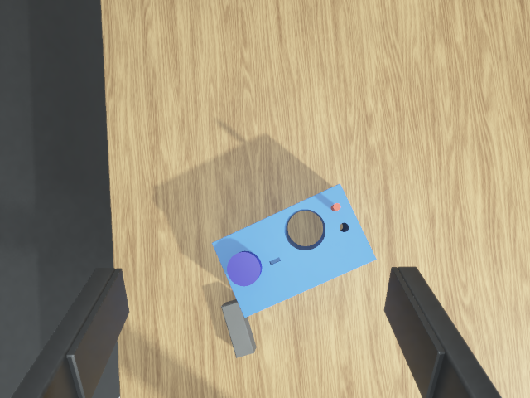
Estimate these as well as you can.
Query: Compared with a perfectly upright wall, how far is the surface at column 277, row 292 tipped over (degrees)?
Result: ~90°
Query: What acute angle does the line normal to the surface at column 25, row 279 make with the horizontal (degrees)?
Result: ~0°
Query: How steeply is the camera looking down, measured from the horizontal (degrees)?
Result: ~83°
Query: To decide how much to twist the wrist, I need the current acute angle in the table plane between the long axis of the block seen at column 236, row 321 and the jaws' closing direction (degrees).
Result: ~73°
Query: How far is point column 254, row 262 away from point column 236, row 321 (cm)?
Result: ~10.9cm
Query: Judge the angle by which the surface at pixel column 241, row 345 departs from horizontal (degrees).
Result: ~0°
